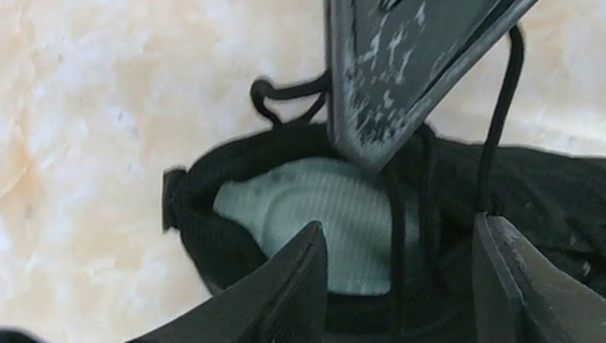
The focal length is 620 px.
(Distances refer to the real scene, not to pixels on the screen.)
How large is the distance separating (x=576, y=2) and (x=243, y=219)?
0.218m

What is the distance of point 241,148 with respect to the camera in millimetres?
199

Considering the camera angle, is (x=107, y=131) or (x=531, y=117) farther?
(x=107, y=131)

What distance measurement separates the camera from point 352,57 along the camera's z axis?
0.135 m

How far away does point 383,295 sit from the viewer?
200mm

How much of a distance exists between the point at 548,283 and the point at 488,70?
226 millimetres

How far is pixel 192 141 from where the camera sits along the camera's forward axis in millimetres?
334

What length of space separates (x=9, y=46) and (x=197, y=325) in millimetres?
344

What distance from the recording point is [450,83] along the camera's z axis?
0.454 ft

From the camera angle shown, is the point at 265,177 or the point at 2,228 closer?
the point at 265,177

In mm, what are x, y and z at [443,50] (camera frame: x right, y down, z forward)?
(32, -28, 137)

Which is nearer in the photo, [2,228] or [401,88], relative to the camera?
[401,88]

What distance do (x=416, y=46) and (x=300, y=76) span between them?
197 millimetres

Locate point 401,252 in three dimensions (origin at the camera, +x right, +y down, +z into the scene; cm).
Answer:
(3.2, 2.6, 19.7)

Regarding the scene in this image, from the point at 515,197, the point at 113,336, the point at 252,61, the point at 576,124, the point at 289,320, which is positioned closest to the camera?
the point at 289,320

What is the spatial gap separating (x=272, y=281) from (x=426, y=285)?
0.101 m

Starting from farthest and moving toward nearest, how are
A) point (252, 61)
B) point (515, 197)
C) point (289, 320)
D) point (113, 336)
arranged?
point (252, 61), point (113, 336), point (515, 197), point (289, 320)

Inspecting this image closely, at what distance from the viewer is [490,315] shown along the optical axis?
0.108 metres

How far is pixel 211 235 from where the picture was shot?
19.7 cm

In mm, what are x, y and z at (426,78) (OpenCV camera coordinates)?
(28, -21, 138)

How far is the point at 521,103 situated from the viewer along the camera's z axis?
0.296 metres

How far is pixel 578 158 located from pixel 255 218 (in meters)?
0.123

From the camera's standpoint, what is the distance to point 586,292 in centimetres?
9.4
